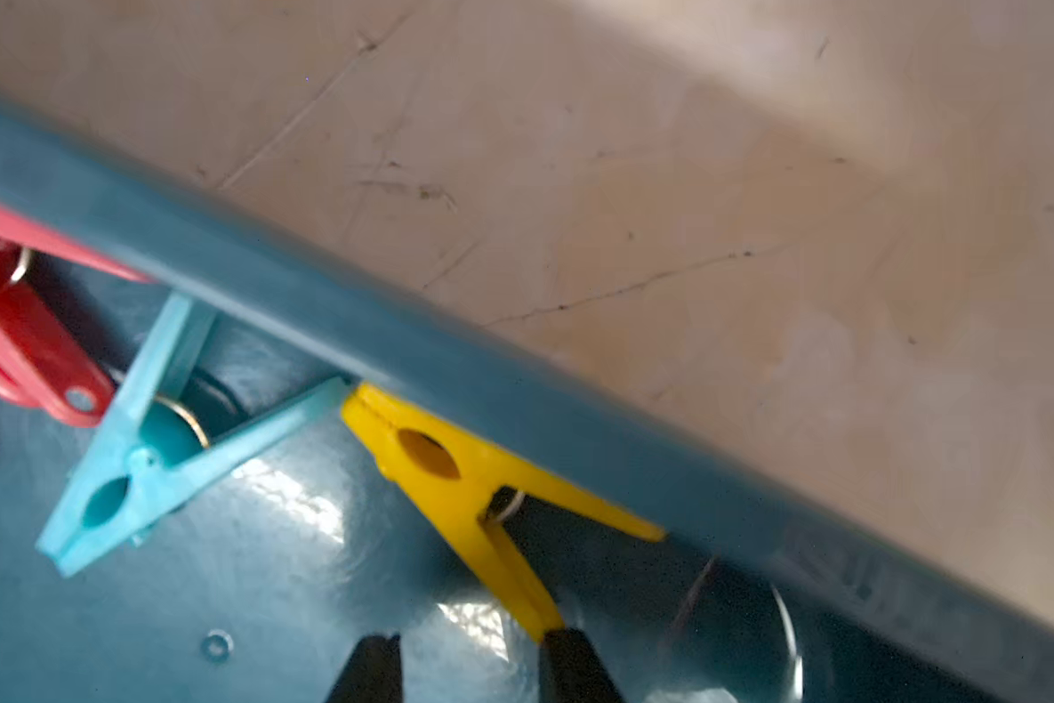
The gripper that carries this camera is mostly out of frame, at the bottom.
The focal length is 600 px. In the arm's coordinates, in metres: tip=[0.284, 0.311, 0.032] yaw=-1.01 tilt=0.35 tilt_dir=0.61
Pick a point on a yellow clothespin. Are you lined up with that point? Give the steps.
Yellow clothespin: at (473, 492)
Going straight down, the gripper lands at: (465, 614)
Error right in the picture ≈ 0.002 m
Error up in the picture ≈ 0.027 m
Picture right, in the arm's axes = (cos(yaw), sin(yaw)) = (cos(-1.01), sin(-1.01)) = (0.532, -0.847)
Picture up, in the arm's axes = (-sin(yaw), cos(yaw)) = (0.847, 0.532)
Move = error right · picture right + error up · picture up = 0.002 · (0.532, -0.847) + 0.027 · (0.847, 0.532) = (0.024, 0.013) m
New position = tip + move = (0.284, 0.311) + (0.024, 0.013) = (0.308, 0.324) m
Length of the move = √(0.024² + 0.013²) = 0.027 m
Lined up (within 0.02 m)? 0.027 ≥ 0.02, so no
